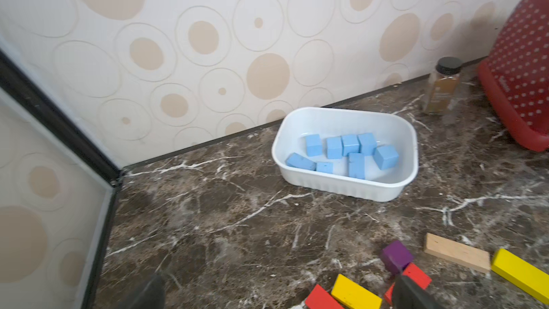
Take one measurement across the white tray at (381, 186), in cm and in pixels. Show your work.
Actual size ≈ 16.4 cm
Opposite edges: (338, 193), (354, 110)
Size in the image = √((354 − 338)² + (193 − 110)²) = 85 px
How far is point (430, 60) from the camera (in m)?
0.623
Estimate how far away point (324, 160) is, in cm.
47.0
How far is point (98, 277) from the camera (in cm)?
39.8
